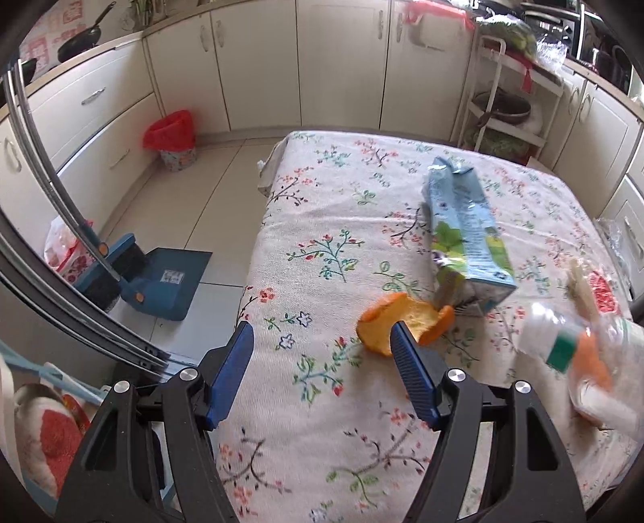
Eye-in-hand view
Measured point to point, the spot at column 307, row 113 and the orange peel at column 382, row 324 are 113.0cm apart.
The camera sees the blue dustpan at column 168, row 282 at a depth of 58.9cm.
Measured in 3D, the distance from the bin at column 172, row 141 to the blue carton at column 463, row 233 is 116.7cm.
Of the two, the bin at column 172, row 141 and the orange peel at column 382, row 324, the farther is the bin.
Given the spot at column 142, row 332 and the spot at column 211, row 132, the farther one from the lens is the spot at column 211, row 132.
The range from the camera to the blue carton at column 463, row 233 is 14.9cm.
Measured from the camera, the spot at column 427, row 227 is 19.8cm away.
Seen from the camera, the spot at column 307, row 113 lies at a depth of 99.8cm.
